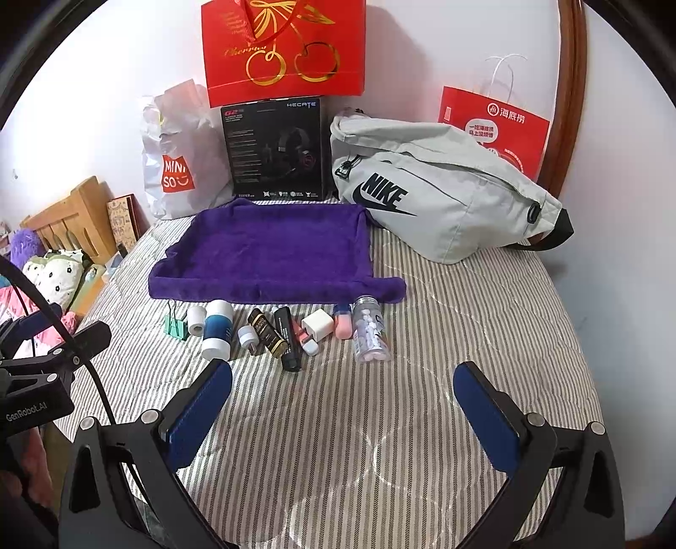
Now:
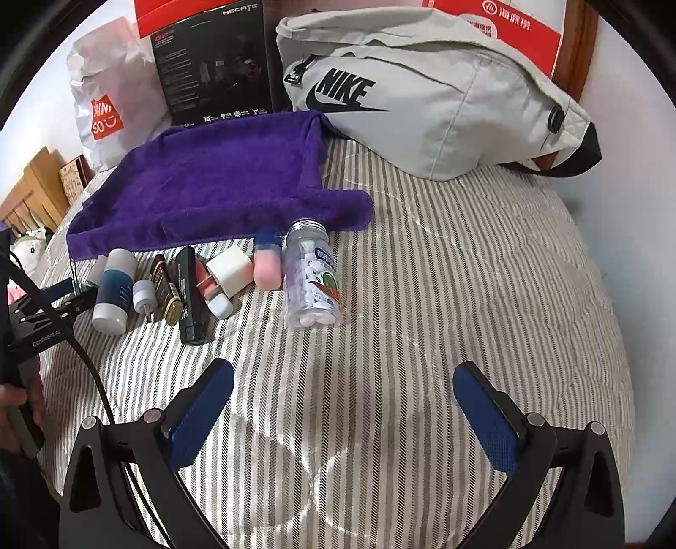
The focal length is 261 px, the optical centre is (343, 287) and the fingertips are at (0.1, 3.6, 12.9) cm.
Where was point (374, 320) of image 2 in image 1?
[407, 358]
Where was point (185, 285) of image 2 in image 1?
[287, 332]
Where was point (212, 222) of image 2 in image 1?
[299, 293]
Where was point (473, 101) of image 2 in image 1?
[473, 211]
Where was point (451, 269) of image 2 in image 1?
[454, 326]
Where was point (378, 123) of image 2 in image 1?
[408, 222]
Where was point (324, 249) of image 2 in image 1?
[379, 316]
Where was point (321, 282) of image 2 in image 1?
[380, 335]
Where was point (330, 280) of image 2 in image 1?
[383, 334]
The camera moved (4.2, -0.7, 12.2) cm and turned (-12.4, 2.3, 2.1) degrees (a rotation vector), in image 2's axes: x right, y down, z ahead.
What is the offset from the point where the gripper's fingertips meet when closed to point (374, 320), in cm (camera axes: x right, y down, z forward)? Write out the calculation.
In image 1: (407, 358)
Lens distortion: too large to triangulate
Depth by eye ≈ 18.0 cm
Right of the camera = (x - centre x) × depth / focal length = (374 - 343) × 18.0 / 261 = 2.1 cm
Down from the camera = (y - centre y) × depth / focal length = (320 - 287) × 18.0 / 261 = 2.3 cm
Offset = (right, down, depth) - fingertips = (2.1, 2.3, 18.0) - (0.1, 3.6, 12.9) = (2.0, -1.3, 5.1) cm
Is that point where the fingertips would close? no
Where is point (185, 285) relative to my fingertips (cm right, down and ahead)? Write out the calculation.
In image 1: (287, 332)
Lens distortion: too large to triangulate
Depth by eye ≈ 16.9 cm
Right of the camera ≈ -11.9 cm
Down from the camera ≈ -0.2 cm
Offset = (right, down, depth) - fingertips = (-11.9, -0.2, 16.9) - (0.1, 3.6, 12.9) = (-12.0, -3.8, 4.0) cm
Is that point where the fingertips would close? no
